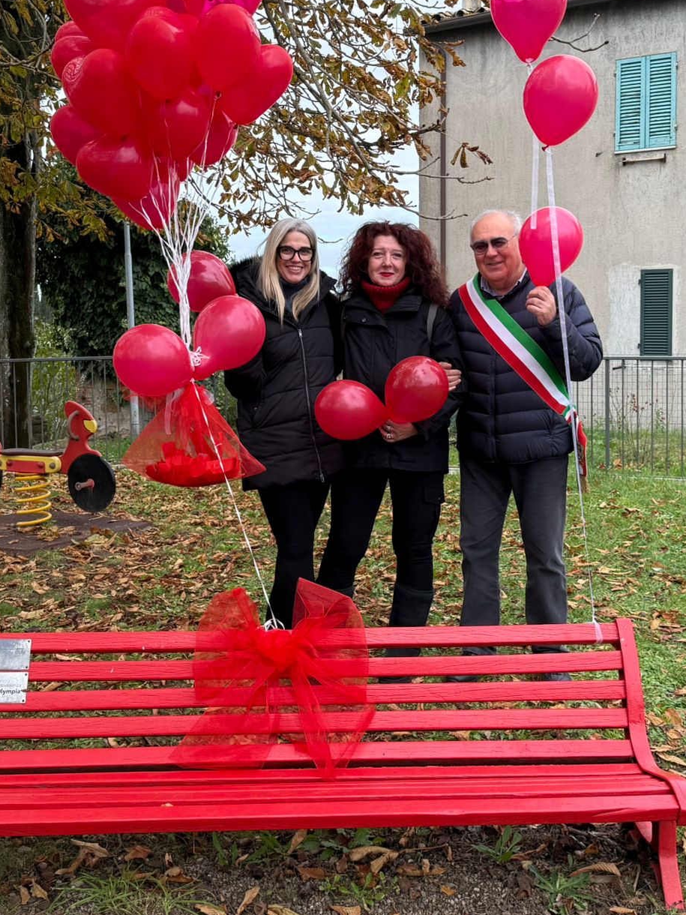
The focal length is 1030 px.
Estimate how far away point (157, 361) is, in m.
3.10
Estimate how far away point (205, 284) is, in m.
3.72
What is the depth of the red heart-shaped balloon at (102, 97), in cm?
326.8
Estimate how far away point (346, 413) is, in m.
3.50
